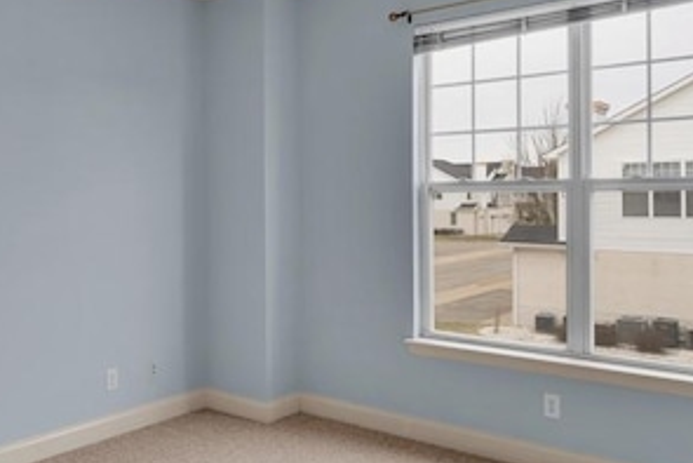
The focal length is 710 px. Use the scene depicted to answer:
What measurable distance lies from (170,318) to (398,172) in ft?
5.21

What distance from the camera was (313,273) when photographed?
14.0 ft

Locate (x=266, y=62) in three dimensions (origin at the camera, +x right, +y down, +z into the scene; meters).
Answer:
(-0.47, -0.99, 4.03)

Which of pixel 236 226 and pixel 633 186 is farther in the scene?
pixel 236 226

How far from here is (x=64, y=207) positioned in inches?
139

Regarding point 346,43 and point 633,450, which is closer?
point 633,450

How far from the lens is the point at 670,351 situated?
325 centimetres

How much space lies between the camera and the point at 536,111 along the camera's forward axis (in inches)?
139

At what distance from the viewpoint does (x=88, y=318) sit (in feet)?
12.0

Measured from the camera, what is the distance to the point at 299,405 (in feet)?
14.2

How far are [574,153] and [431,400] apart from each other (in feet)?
4.80

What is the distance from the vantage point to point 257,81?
13.3ft

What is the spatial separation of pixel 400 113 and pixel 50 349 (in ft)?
7.26

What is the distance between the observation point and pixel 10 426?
3.31m

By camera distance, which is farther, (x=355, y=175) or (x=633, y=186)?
(x=355, y=175)

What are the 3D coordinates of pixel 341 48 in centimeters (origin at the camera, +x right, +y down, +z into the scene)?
(-4, -107, 407)

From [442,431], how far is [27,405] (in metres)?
2.11

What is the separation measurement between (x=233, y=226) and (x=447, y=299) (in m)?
1.33

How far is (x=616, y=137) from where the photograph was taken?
10.9ft

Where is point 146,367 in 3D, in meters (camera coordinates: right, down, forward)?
(-1.16, 0.78, 4.00)

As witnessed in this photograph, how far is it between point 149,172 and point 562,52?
2.29m
